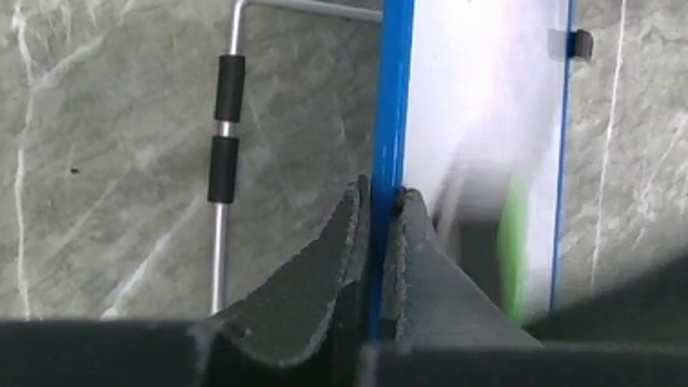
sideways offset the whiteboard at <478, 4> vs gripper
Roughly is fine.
Best guess: 2 cm to the right.
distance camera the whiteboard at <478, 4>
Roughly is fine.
The camera is 20 cm from the whiteboard at <478, 4>.
